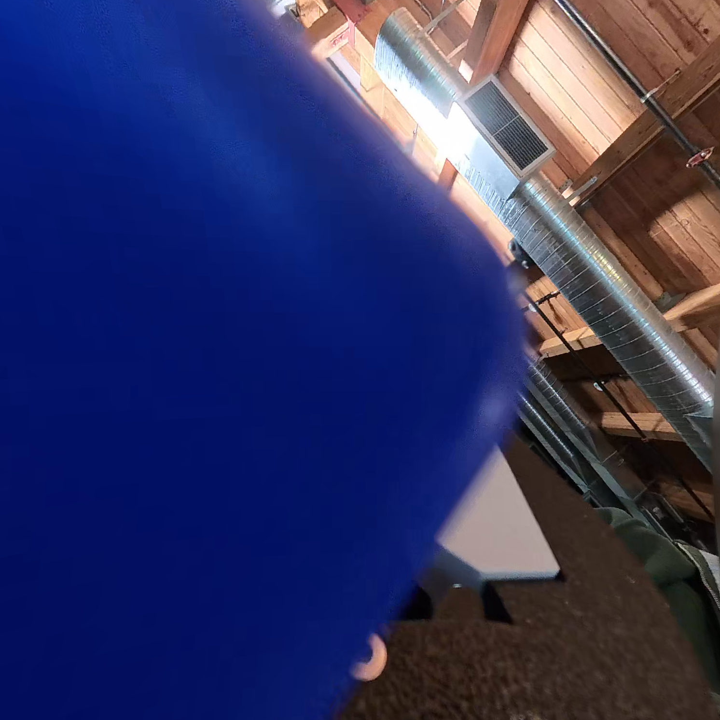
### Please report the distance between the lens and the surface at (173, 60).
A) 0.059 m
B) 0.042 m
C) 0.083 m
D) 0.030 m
B)

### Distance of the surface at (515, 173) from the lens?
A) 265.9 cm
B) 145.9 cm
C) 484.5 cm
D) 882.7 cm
A)

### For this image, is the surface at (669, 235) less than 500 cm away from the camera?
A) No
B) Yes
B)

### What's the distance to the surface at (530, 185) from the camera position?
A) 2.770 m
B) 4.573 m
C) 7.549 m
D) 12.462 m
A)

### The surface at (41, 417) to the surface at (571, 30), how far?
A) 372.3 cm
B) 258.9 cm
A)

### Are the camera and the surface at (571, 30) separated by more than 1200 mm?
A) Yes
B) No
A)

